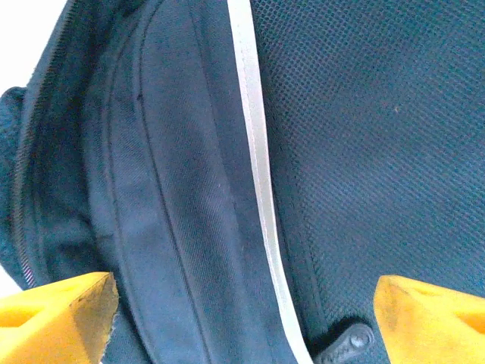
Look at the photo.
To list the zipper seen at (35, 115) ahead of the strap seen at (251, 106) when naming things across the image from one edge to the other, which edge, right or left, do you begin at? left
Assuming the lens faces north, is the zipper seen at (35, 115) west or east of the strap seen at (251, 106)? west
